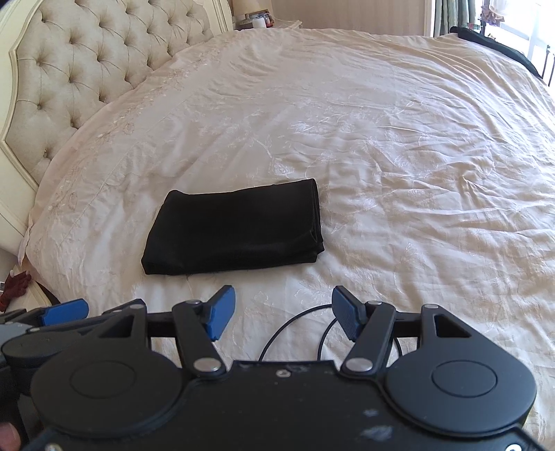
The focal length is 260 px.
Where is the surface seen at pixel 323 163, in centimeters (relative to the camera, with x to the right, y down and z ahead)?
(7.5, -12.6, 50.0)

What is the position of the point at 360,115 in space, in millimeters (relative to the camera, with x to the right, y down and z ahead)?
(188, -281, 589)

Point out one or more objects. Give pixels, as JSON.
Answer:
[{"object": "dark bed-end rail", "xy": [500, 49]}, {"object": "black cable", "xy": [285, 325]}]

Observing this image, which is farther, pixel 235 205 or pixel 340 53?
pixel 340 53

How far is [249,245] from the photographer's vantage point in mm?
396

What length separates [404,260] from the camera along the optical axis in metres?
0.367

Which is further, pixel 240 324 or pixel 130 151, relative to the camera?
pixel 130 151

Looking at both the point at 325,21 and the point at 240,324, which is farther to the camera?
the point at 325,21

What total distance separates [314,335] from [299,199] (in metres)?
0.221

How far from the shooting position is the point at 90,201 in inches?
20.44

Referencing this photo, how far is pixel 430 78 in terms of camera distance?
0.715m

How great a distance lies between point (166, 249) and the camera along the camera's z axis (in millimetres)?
407

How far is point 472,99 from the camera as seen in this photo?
0.607m

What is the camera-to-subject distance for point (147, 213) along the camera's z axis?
510mm

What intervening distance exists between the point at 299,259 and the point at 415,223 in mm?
204

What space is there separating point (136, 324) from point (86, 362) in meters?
0.026

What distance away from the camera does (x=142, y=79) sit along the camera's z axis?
0.905 metres

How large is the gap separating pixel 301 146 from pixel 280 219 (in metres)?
0.208
